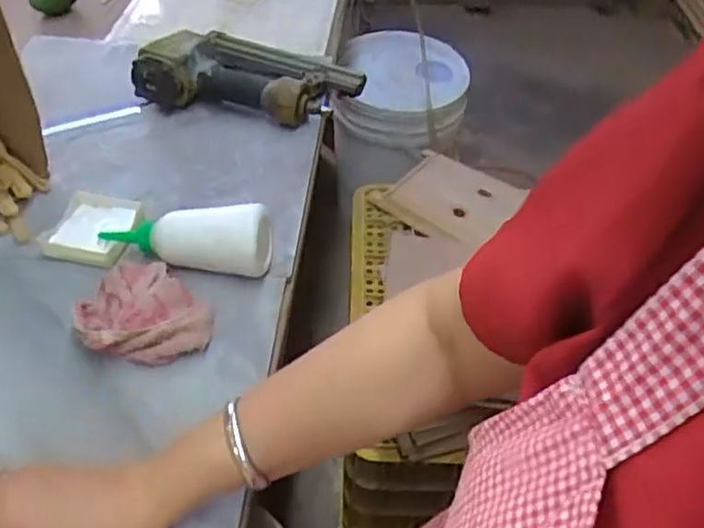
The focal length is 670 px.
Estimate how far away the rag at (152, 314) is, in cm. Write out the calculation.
Edges: (73, 314), (212, 314)
True span ≈ 11.8 cm
Apparent span = 212 - 73 = 139 px
Distance = focal length * true span / apparent span = 670 * 11.8 / 139 = 56.9 cm
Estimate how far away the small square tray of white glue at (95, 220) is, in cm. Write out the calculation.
Edges: (41, 234), (124, 250)
True span ≈ 8.0 cm
Apparent span = sqrt((124 - 41)^2 + (250 - 234)^2) = 85 px
Distance = focal length * true span / apparent span = 670 * 8.0 / 85 = 63.1 cm
